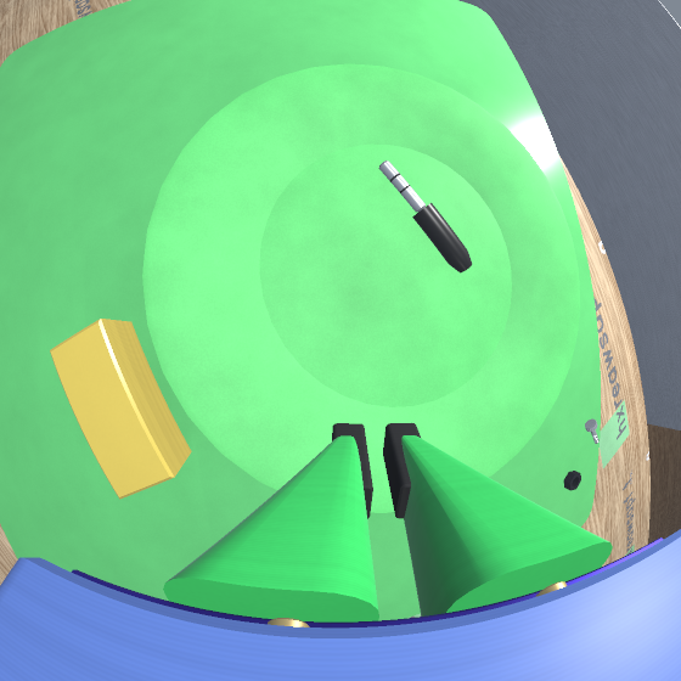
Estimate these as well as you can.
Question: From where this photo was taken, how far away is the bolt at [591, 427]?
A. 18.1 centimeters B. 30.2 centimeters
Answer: A

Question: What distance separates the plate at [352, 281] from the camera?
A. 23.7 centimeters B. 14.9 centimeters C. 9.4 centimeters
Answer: B

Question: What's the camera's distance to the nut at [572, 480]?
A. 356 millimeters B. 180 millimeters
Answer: B

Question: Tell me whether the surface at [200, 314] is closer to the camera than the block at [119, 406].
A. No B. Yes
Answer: A

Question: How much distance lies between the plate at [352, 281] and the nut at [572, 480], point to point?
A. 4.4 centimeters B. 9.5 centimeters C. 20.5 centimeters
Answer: C

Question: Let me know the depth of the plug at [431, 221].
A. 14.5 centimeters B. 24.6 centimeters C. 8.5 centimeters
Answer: A

